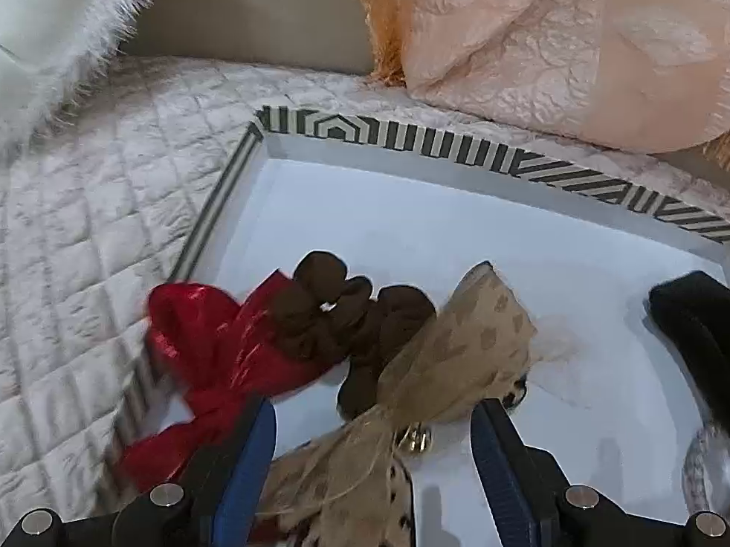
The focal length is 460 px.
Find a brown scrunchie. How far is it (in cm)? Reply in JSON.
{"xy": [329, 319], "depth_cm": 16.8}
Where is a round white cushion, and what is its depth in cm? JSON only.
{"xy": [27, 10], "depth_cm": 18.2}
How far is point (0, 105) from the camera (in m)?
0.213
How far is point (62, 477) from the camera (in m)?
0.156
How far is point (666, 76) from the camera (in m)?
0.249
